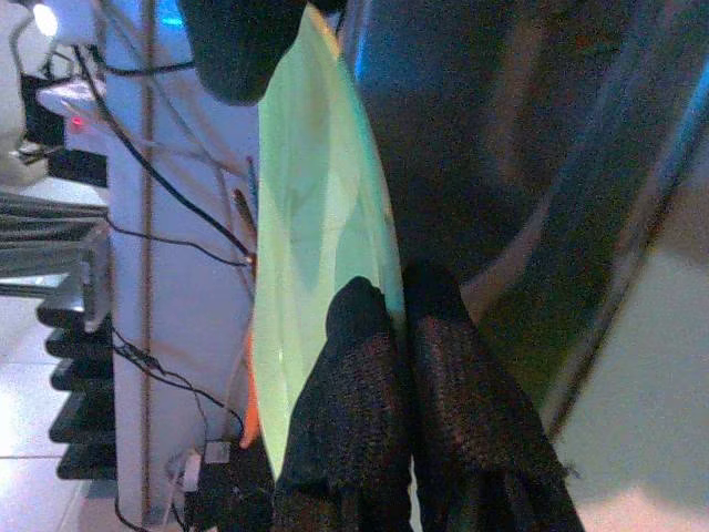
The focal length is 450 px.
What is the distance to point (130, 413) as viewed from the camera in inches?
26.00

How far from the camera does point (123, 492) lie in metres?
0.737

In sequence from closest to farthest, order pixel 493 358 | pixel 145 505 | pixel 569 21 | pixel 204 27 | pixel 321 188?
pixel 493 358 < pixel 204 27 < pixel 321 188 < pixel 569 21 < pixel 145 505

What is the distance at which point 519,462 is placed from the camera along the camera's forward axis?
0.058 meters

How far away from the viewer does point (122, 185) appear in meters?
0.519

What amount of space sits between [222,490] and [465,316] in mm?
681

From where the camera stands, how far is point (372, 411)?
0.063 metres

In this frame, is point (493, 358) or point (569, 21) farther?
point (569, 21)

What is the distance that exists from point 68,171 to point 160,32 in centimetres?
22.0

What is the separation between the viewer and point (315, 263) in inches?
7.71

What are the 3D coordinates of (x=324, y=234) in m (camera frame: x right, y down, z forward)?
(-0.014, -0.014, 0.184)

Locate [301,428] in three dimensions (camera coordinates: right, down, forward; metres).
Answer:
(-0.008, 0.023, 0.065)

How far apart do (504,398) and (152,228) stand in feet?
1.868

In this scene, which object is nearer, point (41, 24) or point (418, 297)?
point (418, 297)

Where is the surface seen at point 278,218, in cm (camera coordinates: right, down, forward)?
(-4.1, -2.6, 23.6)

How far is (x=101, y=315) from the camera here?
1.821 feet

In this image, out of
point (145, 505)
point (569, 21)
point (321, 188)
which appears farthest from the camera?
point (145, 505)

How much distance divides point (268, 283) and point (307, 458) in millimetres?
203

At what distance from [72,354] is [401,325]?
2.439 ft

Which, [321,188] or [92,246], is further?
[92,246]

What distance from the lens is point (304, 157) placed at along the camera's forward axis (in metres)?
0.192

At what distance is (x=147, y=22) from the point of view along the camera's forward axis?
466mm
